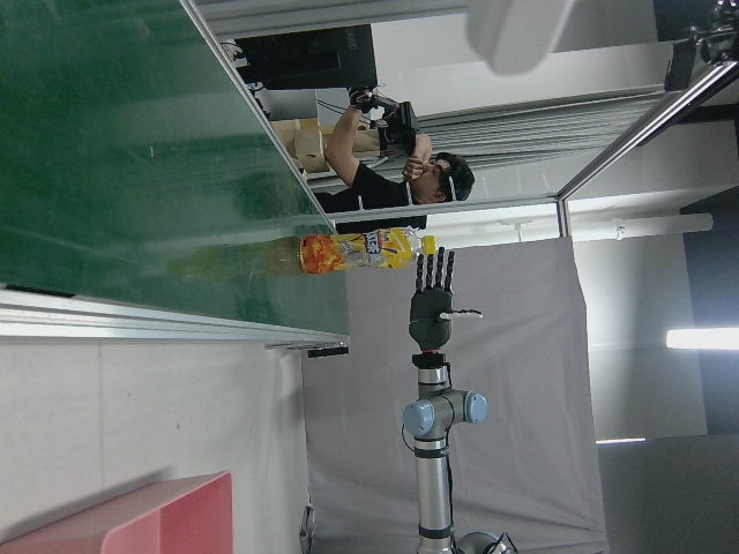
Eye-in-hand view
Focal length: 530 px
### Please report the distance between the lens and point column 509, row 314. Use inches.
68.9

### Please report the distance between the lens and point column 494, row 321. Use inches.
69.0

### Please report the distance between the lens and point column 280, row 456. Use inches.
55.5

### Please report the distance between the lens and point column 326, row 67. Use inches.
49.3

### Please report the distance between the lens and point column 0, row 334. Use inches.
8.6

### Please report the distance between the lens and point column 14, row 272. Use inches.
8.5

